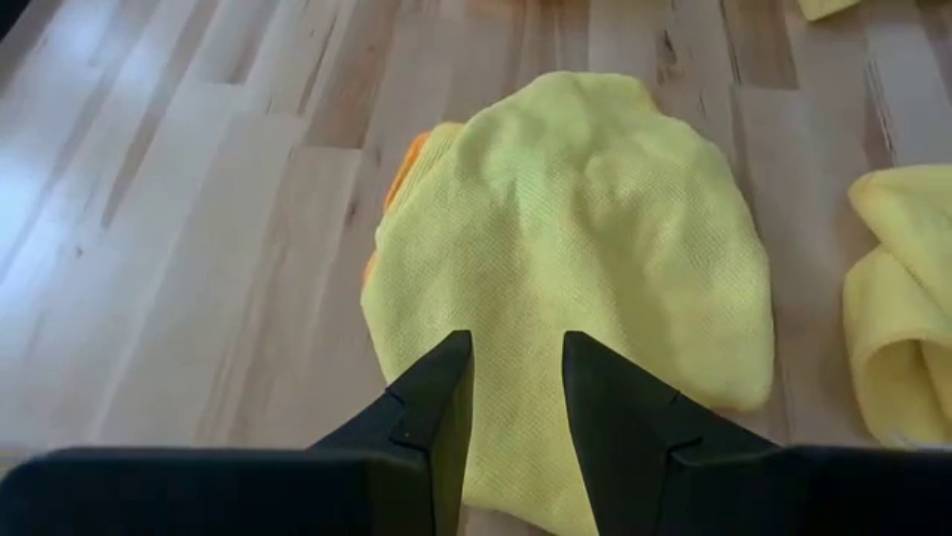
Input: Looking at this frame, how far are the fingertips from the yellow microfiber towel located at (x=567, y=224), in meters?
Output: 0.099 m
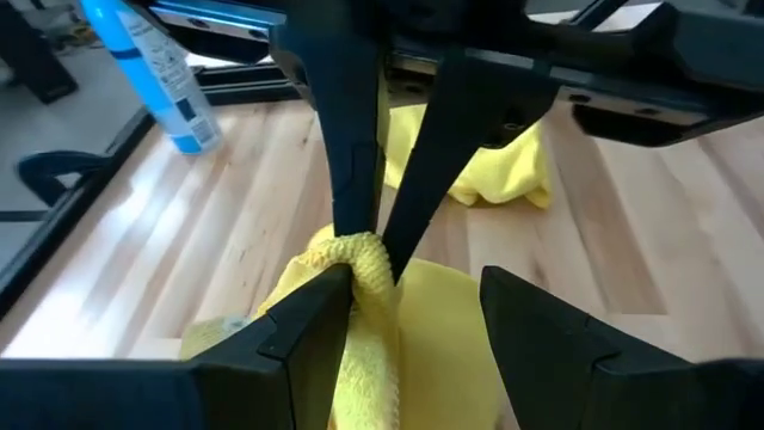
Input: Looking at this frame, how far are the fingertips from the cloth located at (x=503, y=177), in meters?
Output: 0.244 m
